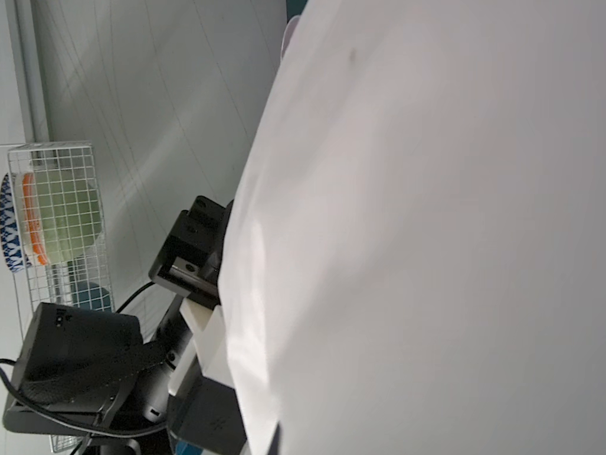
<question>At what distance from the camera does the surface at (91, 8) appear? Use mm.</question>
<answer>553 mm.</answer>
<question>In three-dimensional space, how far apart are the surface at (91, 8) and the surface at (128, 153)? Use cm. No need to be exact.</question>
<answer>20 cm.</answer>
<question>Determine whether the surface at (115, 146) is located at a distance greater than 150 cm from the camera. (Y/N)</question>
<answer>N.</answer>
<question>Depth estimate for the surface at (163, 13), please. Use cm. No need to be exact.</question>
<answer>59 cm.</answer>
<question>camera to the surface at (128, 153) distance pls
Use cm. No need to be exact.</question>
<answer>62 cm.</answer>
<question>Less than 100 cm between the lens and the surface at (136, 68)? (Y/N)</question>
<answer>Y.</answer>
